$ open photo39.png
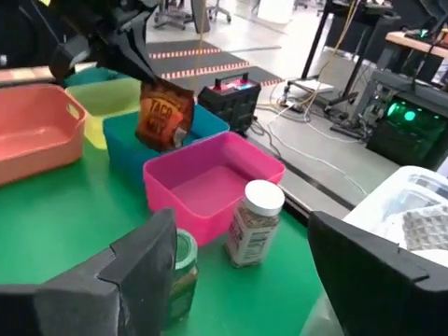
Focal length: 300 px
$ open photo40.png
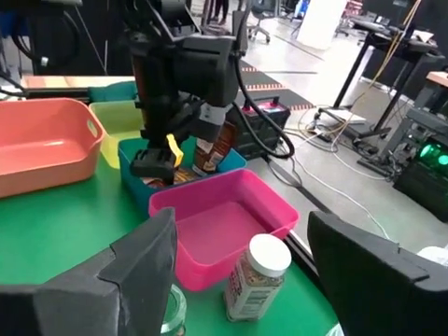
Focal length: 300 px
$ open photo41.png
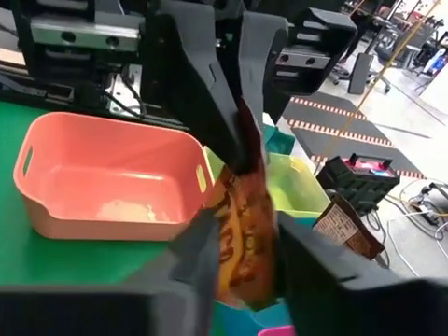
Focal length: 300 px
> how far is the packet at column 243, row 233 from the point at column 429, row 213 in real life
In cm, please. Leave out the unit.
299.2
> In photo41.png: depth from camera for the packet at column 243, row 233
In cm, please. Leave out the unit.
11.4
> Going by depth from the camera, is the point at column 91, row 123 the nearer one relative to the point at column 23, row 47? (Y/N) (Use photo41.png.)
N.
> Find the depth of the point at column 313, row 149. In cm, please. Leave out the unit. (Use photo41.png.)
278.0
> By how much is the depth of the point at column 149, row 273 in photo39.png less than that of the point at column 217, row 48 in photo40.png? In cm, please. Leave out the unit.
25.4
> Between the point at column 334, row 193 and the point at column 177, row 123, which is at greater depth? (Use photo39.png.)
point at column 334, row 193
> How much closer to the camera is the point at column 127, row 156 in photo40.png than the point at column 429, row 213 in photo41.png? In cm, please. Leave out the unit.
206.9
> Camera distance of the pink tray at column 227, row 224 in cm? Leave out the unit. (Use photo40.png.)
47.8
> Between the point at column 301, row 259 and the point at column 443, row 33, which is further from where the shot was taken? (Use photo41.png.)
point at column 443, row 33
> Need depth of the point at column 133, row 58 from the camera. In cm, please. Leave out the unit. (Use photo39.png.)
39.0
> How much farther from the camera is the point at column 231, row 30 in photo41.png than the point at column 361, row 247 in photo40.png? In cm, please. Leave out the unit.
8.0
